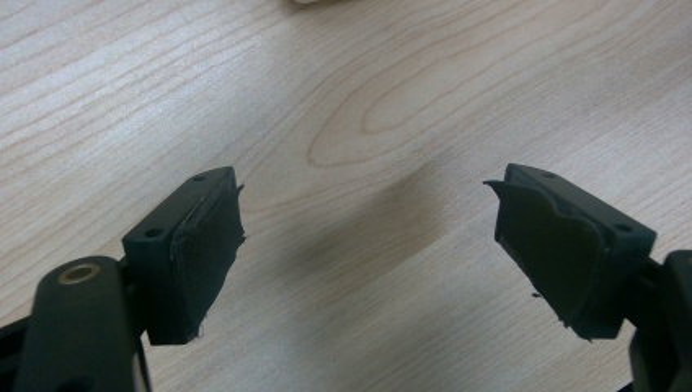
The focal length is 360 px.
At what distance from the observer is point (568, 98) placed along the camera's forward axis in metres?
0.129

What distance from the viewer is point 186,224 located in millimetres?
74

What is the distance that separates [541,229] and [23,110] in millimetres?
164

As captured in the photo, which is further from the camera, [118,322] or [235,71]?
[235,71]

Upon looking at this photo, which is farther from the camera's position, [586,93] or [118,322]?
[586,93]

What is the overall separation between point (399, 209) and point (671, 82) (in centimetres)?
11.2

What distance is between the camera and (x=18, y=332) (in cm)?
6.1

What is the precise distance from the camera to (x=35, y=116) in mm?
120

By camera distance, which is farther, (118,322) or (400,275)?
(400,275)

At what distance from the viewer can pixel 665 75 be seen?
13.0cm

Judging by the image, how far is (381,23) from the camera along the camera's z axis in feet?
0.409

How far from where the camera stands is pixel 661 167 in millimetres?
131

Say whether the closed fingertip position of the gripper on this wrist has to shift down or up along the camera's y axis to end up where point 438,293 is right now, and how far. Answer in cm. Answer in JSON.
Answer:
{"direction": "down", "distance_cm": 4.0}

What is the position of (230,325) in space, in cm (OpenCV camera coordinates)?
(-4.1, 4.6, 12.5)

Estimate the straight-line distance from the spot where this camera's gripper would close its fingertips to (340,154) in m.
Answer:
0.021

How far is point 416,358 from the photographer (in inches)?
5.06

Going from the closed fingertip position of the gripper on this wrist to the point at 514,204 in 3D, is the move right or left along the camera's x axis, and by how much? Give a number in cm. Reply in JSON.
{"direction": "right", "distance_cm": 4.0}

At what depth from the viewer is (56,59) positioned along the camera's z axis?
12.0 centimetres

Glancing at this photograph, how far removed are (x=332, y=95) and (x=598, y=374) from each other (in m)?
0.143

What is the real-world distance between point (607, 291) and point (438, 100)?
80 mm

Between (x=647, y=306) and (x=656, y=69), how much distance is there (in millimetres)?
111

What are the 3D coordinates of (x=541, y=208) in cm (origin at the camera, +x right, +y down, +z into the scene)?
(4.6, 0.3, 8.3)

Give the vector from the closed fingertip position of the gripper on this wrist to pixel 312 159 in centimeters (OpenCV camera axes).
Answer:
(-1.7, -0.8, 1.7)

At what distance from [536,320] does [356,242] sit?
73 mm

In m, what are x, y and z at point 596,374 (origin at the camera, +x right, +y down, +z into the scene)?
(0.094, 0.067, 0.132)
